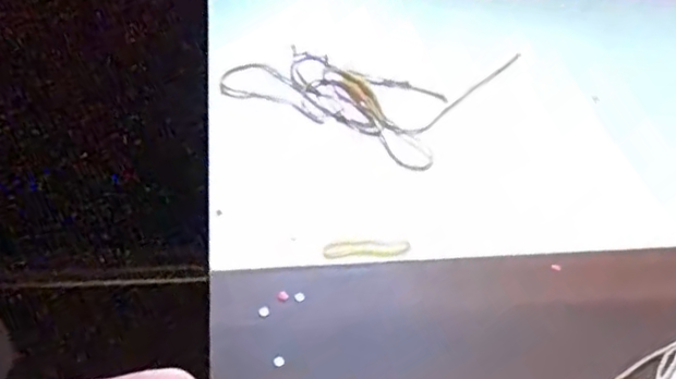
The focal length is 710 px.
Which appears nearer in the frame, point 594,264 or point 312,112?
point 594,264

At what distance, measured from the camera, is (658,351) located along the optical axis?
0.405 meters

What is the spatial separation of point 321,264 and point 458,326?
0.294 feet

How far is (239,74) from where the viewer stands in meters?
0.544

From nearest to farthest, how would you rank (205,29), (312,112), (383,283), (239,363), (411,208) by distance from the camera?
(239,363) < (383,283) < (411,208) < (312,112) < (205,29)

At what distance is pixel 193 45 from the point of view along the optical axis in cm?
52.7

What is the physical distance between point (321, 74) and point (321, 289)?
0.197 m

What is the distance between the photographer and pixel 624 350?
0.403m

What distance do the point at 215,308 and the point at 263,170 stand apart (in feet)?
0.369

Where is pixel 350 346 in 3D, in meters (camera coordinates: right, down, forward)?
(0.007, 0.087, 0.390)

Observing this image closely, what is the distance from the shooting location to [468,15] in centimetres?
64.1

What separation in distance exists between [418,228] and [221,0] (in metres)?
0.290

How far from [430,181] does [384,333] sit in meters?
0.132

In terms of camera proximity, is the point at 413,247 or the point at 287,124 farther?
the point at 287,124

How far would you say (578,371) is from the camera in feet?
1.280

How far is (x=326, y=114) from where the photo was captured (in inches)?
20.39

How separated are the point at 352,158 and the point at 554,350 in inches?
7.18

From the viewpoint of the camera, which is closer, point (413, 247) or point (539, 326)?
point (539, 326)

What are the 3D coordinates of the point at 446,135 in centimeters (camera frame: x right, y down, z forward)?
(7.9, -3.9, 51.9)

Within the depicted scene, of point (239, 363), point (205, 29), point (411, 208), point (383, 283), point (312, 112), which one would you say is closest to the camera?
point (239, 363)

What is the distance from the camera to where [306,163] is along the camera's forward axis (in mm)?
482

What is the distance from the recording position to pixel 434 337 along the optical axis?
0.396 meters

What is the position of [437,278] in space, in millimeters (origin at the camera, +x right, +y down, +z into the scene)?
(60, 53, 427)
